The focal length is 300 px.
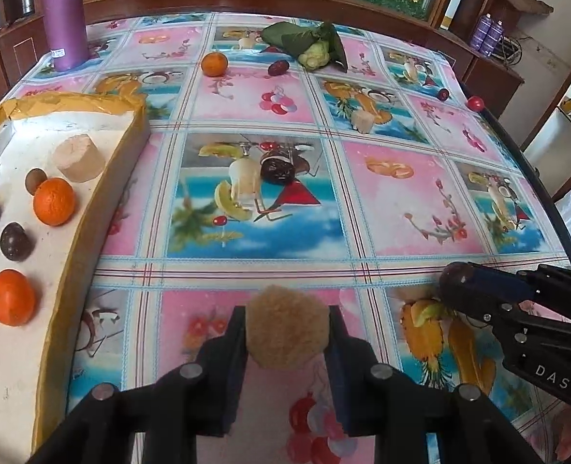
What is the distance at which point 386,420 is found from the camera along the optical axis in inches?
2.21

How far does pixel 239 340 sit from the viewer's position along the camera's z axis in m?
0.090

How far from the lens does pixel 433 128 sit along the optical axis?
0.339 metres

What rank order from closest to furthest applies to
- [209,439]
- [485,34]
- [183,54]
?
[209,439] < [183,54] < [485,34]

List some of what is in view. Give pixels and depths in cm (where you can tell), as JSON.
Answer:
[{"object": "dark fruit", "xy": [277, 169], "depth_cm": 23.4}, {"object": "purple flask", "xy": [64, 3]}, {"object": "leafy green vegetable", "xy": [314, 45], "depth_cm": 34.1}, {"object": "small dark berry", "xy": [443, 94], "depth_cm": 39.8}, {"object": "red tomato", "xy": [475, 103], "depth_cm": 41.1}, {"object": "beige chunk", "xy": [362, 121], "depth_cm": 28.1}]

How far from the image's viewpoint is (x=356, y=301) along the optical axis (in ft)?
0.602

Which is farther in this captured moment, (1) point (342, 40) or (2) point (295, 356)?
(1) point (342, 40)

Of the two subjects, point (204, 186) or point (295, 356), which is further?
point (204, 186)

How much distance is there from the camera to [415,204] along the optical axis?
246mm

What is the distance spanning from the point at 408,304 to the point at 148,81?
35.5 cm

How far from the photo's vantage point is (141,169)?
21.5 centimetres

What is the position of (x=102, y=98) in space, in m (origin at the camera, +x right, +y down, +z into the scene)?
(-0.161, -0.119, 0.207)

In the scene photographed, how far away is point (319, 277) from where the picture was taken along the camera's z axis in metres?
0.189

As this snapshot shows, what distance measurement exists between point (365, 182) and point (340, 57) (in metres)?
0.225

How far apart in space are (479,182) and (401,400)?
0.321 m

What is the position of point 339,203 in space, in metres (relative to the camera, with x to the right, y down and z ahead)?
(0.042, -0.022, 0.229)

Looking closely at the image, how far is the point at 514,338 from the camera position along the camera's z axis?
108 millimetres

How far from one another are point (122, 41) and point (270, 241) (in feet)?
1.458
